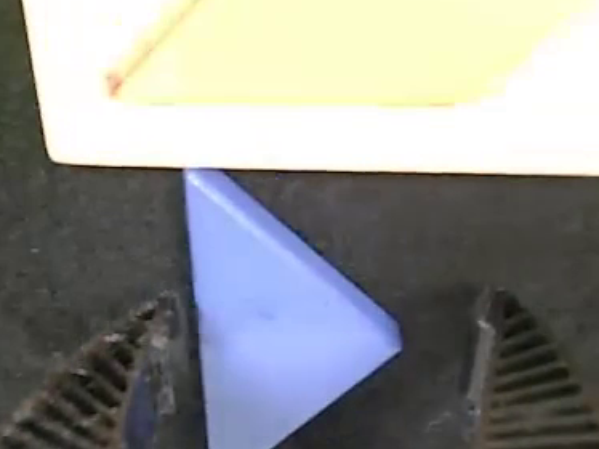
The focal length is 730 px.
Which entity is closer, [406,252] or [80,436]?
[80,436]

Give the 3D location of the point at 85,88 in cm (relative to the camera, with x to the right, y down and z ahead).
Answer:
(-3.3, -2.1, 10.9)

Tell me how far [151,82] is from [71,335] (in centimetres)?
5.3

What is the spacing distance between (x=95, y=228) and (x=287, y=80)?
4.3cm

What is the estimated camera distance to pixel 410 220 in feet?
0.418

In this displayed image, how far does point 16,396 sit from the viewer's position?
0.140 m

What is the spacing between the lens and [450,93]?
113 mm

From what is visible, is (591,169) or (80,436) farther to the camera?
(591,169)

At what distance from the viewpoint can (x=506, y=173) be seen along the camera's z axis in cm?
12.4

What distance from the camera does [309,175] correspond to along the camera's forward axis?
0.123 metres

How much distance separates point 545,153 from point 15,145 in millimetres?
86

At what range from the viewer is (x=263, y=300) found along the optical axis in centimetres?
12.9

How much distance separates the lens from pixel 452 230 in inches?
5.06

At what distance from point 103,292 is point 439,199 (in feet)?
0.203

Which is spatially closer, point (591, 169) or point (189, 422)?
point (591, 169)

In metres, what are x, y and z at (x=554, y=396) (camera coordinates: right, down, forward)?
(0.034, 0.023, 0.102)

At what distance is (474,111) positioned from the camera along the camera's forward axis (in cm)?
11.5
